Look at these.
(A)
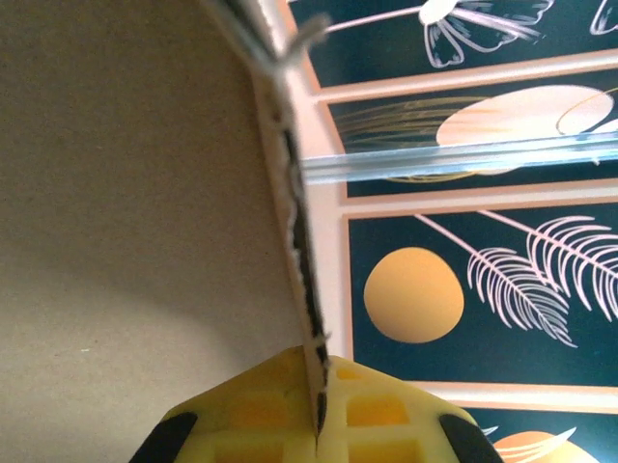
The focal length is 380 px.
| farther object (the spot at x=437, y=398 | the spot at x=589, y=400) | the spot at x=589, y=400 |
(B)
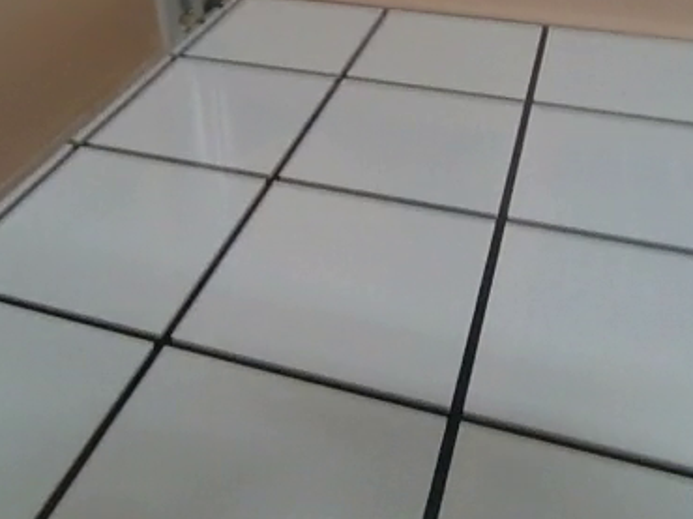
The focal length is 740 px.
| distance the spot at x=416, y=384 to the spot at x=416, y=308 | 1.4 inches |
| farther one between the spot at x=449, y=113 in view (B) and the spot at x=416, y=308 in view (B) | the spot at x=449, y=113 in view (B) |
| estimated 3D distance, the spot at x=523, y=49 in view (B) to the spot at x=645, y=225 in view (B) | 6.4 inches |
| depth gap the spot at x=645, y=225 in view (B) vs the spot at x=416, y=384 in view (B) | 2.4 inches |
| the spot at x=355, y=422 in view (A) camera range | 2.8 inches |
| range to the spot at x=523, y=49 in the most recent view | 16.5 inches |
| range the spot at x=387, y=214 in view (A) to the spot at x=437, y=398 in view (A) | 27.2 inches |
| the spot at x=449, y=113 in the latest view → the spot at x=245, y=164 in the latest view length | 4.2 inches |
